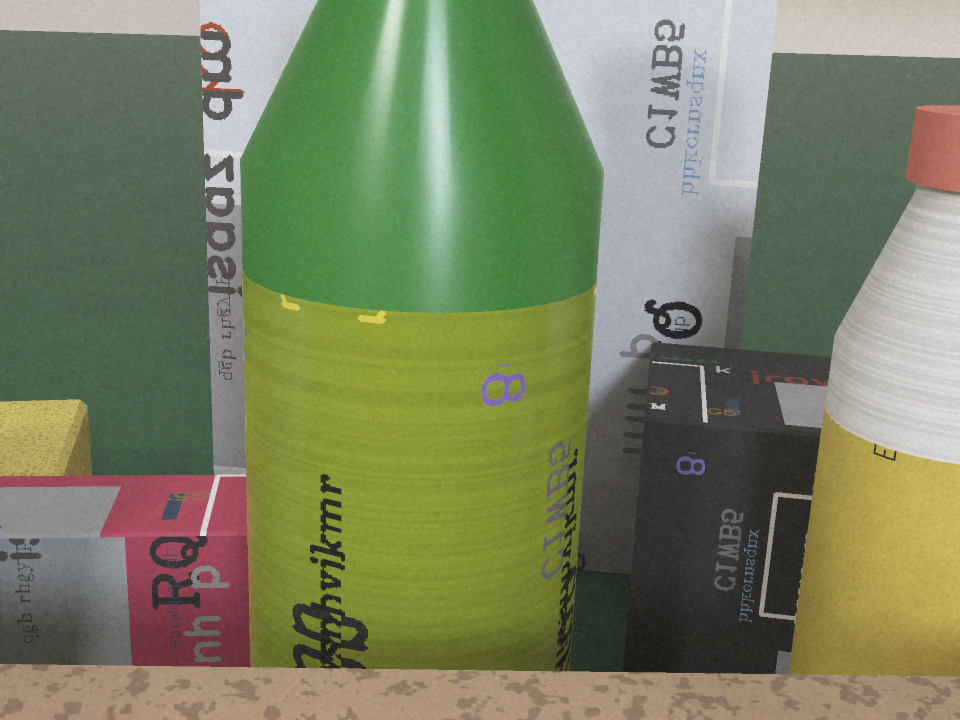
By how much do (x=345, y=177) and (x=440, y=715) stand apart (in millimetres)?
81

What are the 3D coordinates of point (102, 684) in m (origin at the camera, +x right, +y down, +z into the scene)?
(-0.050, 0.043, 0.153)

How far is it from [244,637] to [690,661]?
0.107 meters

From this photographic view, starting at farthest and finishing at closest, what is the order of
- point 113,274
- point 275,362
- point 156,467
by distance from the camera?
point 113,274 > point 156,467 > point 275,362

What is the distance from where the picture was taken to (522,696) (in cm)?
15.4

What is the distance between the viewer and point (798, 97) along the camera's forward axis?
7.885 ft

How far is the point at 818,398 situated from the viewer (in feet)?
0.928

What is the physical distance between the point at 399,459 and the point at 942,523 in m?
0.100

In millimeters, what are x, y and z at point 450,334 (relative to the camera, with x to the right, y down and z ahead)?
(-5, -4, 184)

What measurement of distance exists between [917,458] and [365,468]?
99 mm

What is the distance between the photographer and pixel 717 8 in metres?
0.298

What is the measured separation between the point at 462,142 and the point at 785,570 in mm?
143

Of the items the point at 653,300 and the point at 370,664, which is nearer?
the point at 370,664

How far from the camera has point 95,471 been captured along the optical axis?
40.7 centimetres

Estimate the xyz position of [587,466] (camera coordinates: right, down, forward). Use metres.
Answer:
(0.031, 0.031, 0.339)

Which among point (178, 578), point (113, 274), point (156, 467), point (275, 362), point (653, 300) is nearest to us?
point (275, 362)

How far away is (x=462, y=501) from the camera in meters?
0.193

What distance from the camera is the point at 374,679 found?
15.6cm

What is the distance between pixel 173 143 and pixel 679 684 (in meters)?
1.217

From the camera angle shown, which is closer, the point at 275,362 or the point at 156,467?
the point at 275,362

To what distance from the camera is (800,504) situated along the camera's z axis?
0.867ft

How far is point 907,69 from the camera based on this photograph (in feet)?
13.040
